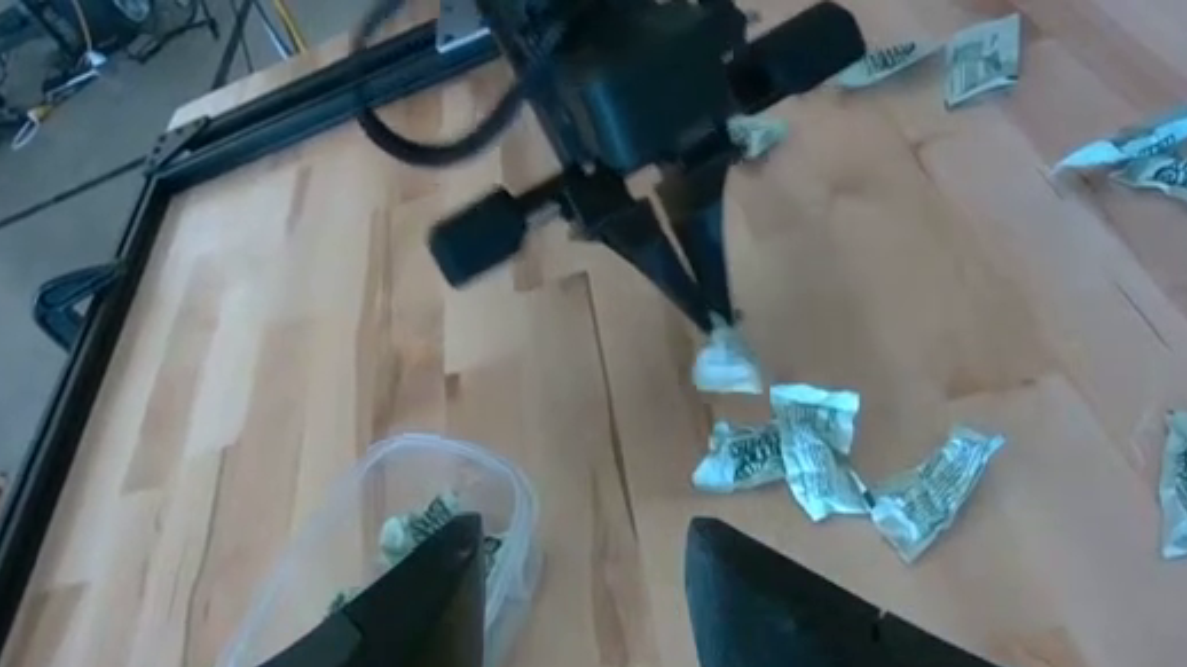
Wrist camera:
From this vantage point, how far off is the tub (cm)? Leave out the unit.

35.5

How far back from the lens is the crumpled sachet (cm)? Leave out the unit.

32.4

With the gripper opened to 1.2 cm, will the crumpled sachet fit between the fingers?

no

